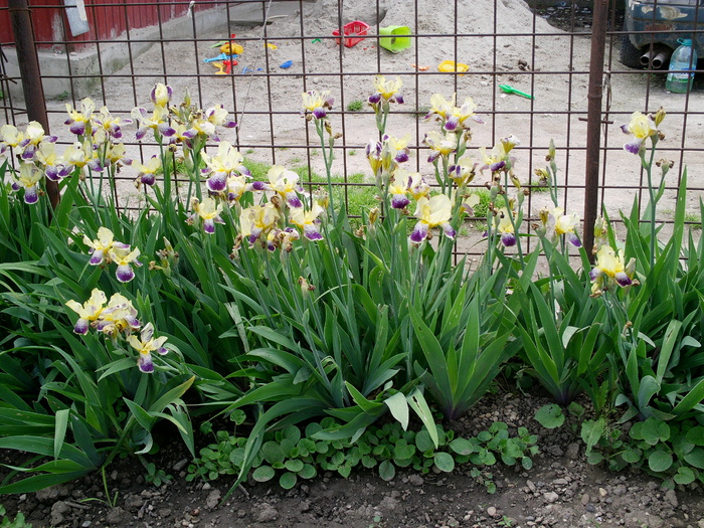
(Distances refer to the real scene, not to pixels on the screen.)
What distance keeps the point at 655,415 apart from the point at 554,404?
0.98 ft

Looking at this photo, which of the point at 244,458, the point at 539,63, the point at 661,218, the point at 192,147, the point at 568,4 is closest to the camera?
the point at 244,458

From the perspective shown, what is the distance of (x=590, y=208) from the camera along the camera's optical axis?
9.82ft

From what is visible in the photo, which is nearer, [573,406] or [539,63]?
[573,406]

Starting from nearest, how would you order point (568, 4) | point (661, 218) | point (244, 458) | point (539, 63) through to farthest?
point (244, 458)
point (661, 218)
point (539, 63)
point (568, 4)

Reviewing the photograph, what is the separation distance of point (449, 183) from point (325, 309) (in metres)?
0.56

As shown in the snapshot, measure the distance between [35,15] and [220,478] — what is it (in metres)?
7.32

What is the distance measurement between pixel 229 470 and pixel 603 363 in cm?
119

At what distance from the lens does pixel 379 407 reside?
2.16 m

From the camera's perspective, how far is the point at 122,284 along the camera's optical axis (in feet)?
7.80

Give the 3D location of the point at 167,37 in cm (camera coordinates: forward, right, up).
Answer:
(986, -245, 300)

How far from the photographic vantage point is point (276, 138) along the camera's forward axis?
6488mm

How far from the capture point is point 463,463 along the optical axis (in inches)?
86.4

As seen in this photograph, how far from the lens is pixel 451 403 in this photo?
2203 mm

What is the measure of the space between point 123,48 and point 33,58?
21.0 ft

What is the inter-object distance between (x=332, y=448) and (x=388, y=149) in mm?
899

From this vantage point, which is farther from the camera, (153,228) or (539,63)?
(539,63)

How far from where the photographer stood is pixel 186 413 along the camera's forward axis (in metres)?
2.17

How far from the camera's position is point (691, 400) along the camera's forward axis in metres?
2.02

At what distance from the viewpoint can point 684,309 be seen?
2.31 m

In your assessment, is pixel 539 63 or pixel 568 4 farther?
pixel 568 4

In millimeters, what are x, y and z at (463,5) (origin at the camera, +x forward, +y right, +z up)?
(10867, 1626, 3783)

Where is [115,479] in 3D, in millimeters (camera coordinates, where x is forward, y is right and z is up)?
(2203, -703, -639)
